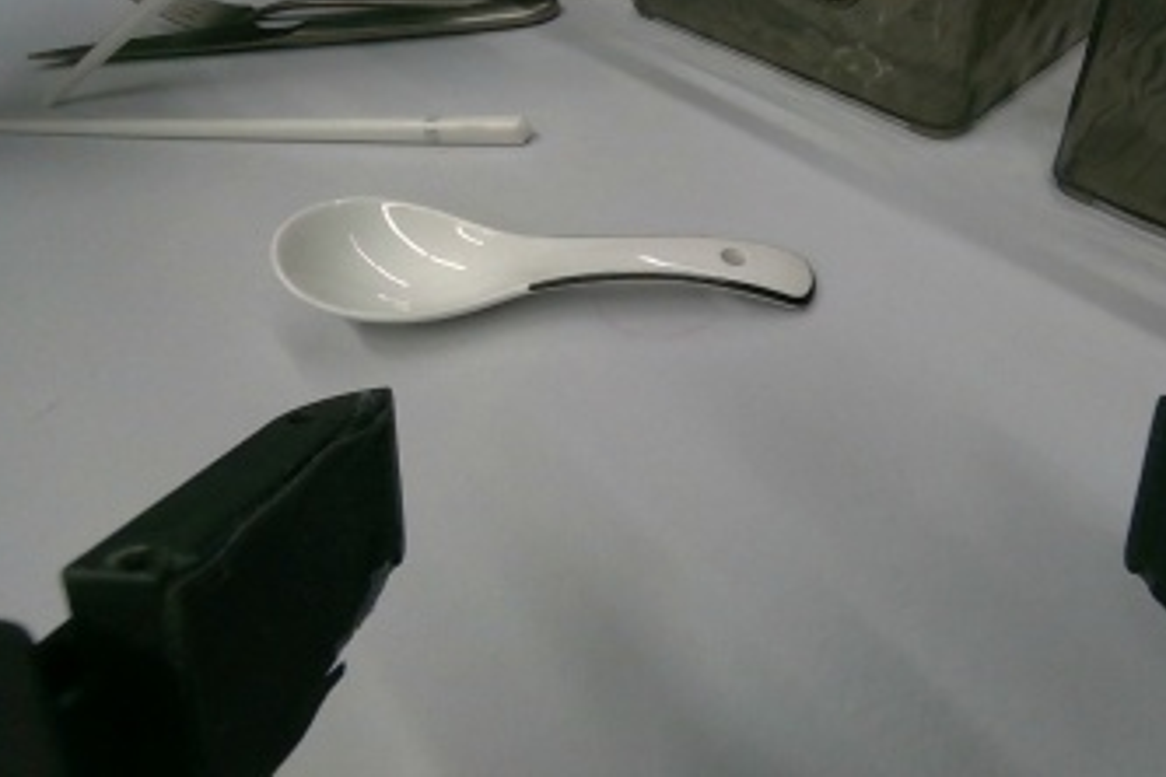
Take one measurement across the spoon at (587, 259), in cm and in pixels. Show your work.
Physical span ≈ 13.1 cm
Endpoints: (274, 259), (803, 259)
Apparent span = 803 - 274 = 529 px
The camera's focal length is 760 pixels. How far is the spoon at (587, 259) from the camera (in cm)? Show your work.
Distance = focal length * physical span / apparent span = 760 * 13.1 / 529 = 18.8 cm
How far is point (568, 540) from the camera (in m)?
0.152
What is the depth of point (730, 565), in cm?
14.4
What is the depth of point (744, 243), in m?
0.191
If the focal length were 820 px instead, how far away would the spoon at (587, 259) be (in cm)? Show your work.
Distance = focal length * physical span / apparent span = 820 * 13.1 / 529 = 20.3 cm
